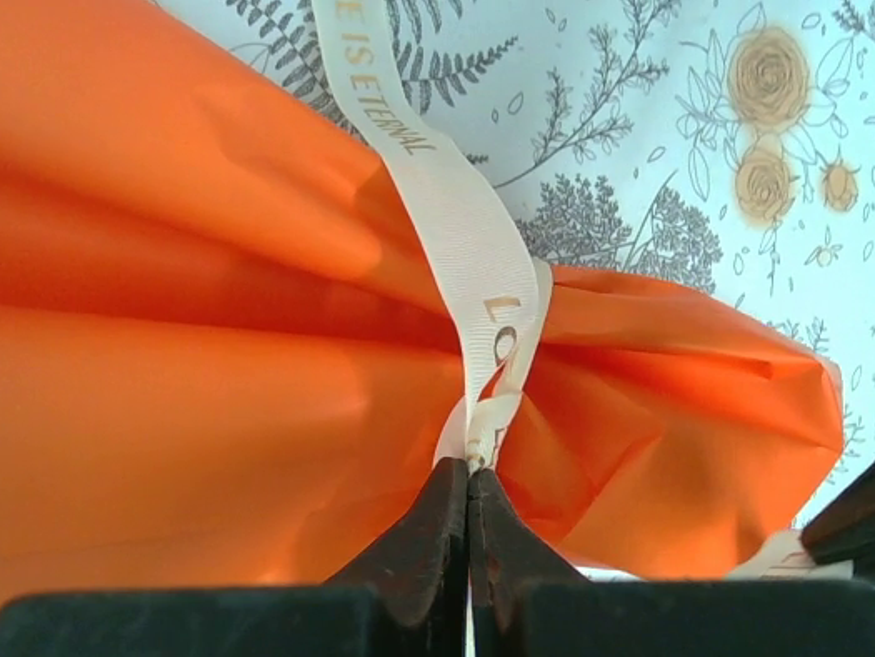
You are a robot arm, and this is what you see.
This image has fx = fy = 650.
- the creased bouquet at 187,362 depth from viewpoint: 16.7 centimetres.
- hand lateral shift for the creased bouquet at 187,362: 7.2 centimetres to the left.
